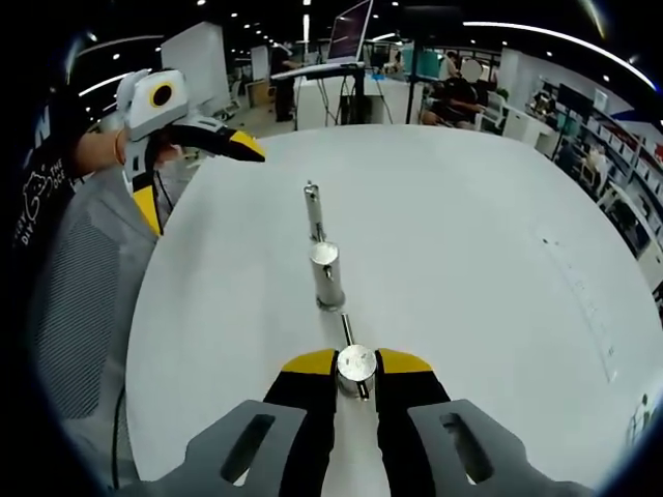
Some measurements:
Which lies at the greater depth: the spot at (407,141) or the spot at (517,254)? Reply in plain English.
I'd go with the spot at (407,141).
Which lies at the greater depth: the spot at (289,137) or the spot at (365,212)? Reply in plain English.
I'd go with the spot at (289,137).
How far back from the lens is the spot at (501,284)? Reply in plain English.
19.6 cm or so.
